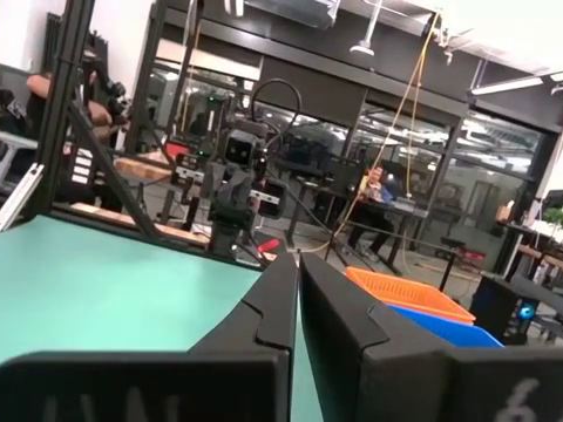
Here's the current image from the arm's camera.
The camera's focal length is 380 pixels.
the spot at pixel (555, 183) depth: 13ft
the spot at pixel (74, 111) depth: 2ft
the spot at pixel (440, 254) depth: 14ft
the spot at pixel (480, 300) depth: 10ft
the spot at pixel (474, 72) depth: 13ft
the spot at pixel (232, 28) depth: 12ft
